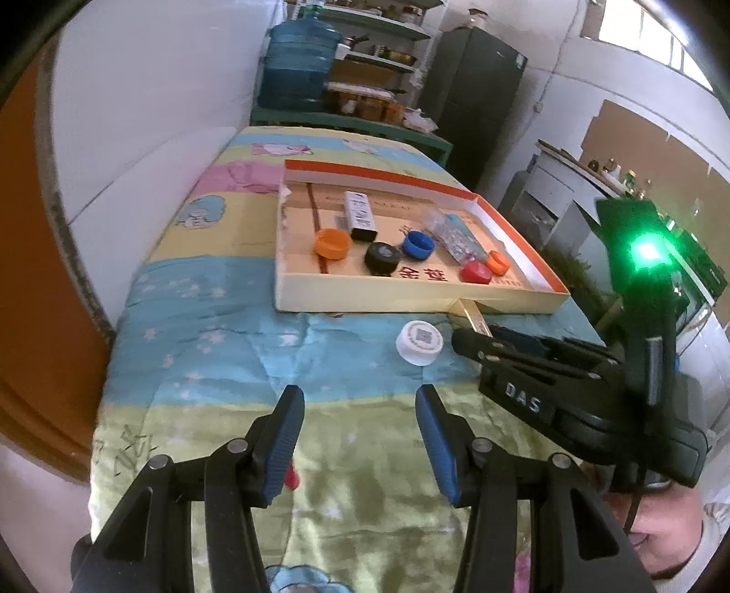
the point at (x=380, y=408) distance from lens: 14.9cm
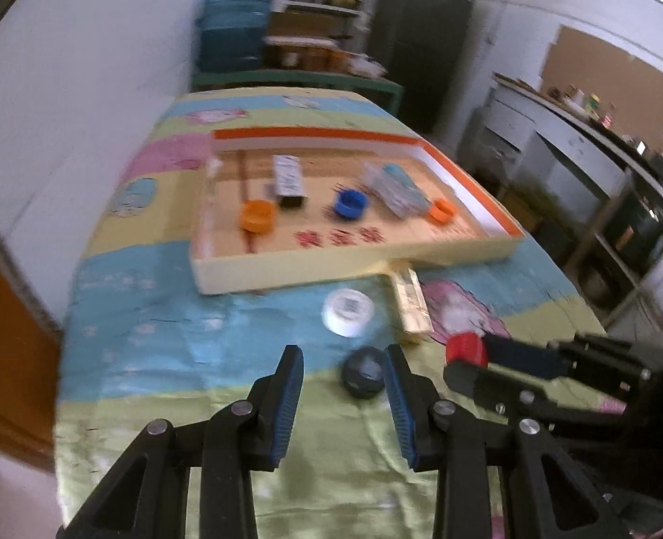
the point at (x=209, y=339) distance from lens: 15.6cm
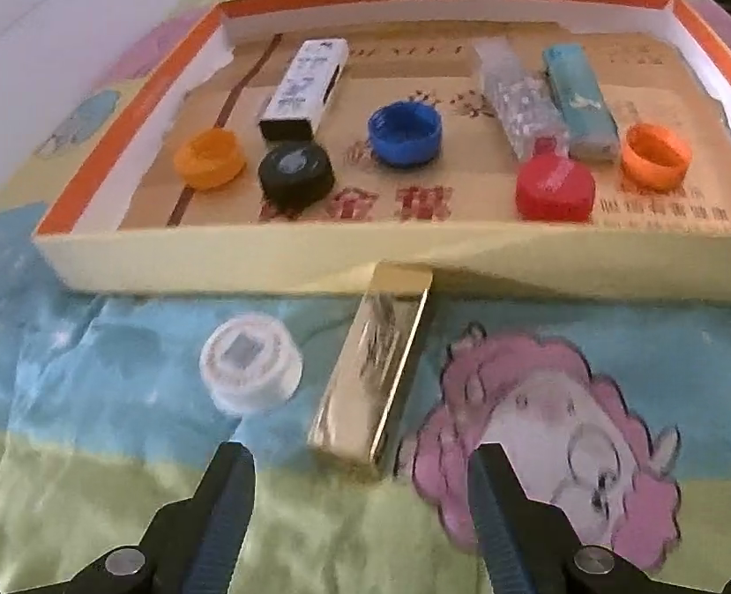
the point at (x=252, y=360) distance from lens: 15.5cm
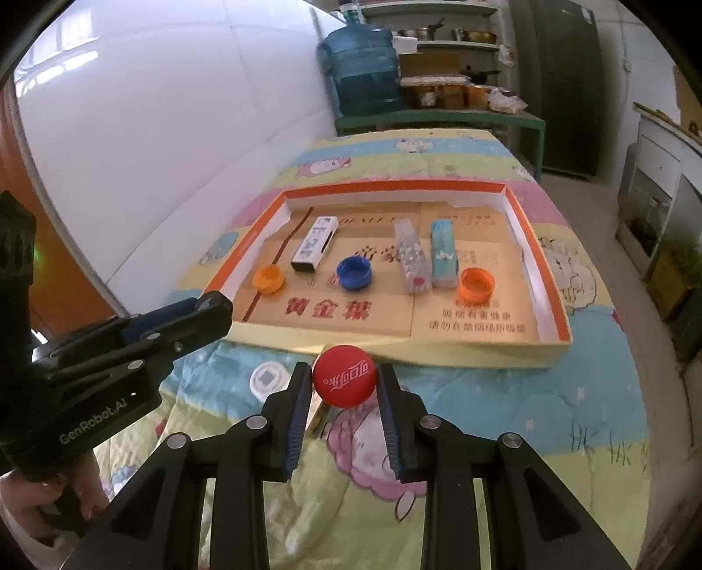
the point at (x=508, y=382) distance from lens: 15.1cm
